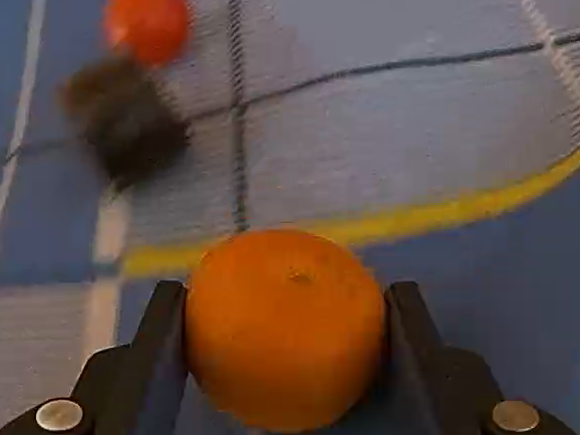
Q1. Jaw opening for the orange fruit at (284,308)? Round it.
A1. About 0.03 metres

Q2. Which is farther away in this picture, the orange fruit at (284,308) or the small red tomato at (145,18)?
A2. The small red tomato

